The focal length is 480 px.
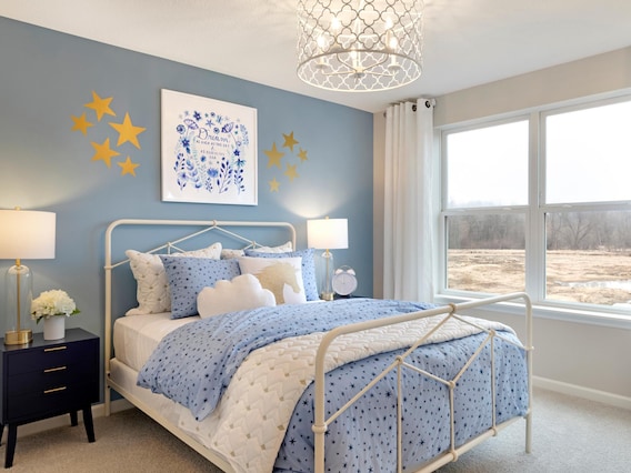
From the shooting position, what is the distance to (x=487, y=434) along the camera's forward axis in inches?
85.4

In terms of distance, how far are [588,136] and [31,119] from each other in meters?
3.69

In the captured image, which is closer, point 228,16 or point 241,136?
point 228,16

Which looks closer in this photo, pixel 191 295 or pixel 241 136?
pixel 191 295

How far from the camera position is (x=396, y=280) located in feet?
14.1

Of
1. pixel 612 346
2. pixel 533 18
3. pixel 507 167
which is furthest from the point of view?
pixel 507 167

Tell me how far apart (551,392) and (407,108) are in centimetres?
256

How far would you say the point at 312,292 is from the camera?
133 inches

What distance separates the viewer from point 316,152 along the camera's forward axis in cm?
424

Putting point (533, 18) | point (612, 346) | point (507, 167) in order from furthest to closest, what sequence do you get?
point (507, 167) > point (612, 346) > point (533, 18)

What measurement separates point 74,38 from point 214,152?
1.10 m

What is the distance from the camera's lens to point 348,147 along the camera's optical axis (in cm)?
450

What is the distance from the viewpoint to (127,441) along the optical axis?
8.74 ft

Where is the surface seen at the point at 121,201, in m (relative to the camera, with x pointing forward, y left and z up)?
(3.15, 1.25, 0.23)

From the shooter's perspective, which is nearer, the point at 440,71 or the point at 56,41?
the point at 56,41

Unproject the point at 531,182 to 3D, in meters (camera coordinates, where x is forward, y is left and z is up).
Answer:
(3.71, -1.69, 0.42)

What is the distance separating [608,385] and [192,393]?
9.16 feet

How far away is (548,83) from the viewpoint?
138 inches

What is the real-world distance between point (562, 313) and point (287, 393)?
102 inches

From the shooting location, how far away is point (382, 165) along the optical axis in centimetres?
469

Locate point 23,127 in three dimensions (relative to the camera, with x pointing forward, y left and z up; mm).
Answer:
(2786, 1658, 623)

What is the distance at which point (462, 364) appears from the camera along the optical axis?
6.77 ft

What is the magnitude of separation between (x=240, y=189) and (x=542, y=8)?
2.29 m
